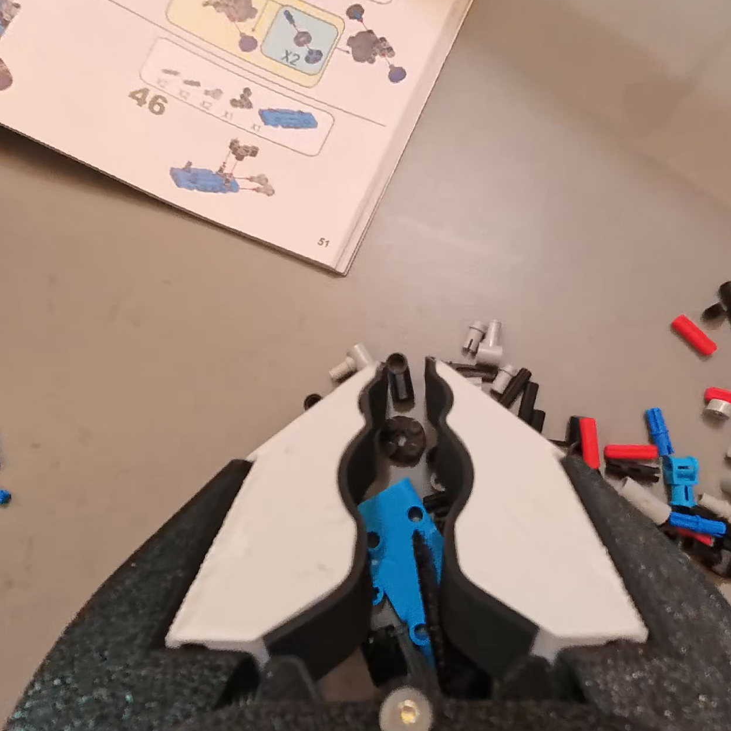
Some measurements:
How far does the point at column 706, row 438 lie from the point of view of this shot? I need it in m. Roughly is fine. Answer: 0.14
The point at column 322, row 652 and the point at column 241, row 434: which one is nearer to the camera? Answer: point at column 322, row 652
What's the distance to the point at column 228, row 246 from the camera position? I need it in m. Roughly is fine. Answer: 0.19
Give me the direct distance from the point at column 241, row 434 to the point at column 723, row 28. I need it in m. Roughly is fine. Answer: 0.23
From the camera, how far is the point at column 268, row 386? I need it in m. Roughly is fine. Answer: 0.17
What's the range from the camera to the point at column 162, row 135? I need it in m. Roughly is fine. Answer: 0.19
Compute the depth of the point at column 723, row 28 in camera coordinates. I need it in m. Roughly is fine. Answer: 0.17
